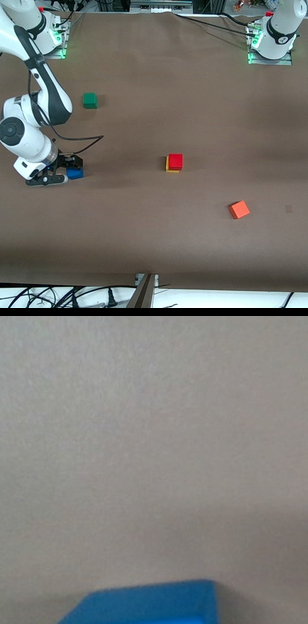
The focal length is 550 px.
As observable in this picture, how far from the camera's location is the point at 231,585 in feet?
0.676

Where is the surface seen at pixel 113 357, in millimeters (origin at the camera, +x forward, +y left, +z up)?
(207, 15, 42)

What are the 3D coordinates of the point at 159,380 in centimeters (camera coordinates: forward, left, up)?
(20.5, -0.3, 3.3)

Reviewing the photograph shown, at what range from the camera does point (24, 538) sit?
0.715 feet

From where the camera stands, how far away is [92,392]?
21.0cm

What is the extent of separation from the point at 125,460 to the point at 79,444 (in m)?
0.019

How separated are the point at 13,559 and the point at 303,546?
4.47 inches

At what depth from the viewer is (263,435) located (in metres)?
0.200

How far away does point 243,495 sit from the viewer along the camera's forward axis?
20.3 cm

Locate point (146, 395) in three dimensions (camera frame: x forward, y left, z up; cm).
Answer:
(20.6, 0.2, 2.8)

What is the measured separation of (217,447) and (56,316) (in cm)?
7.7

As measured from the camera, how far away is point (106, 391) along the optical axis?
209 mm

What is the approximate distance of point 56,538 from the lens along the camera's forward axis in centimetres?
21.6

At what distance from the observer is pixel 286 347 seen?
197mm

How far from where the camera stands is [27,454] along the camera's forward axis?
21.5 centimetres

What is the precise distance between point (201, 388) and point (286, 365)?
0.032 metres

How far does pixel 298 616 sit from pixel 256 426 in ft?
0.244

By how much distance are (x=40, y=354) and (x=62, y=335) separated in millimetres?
11
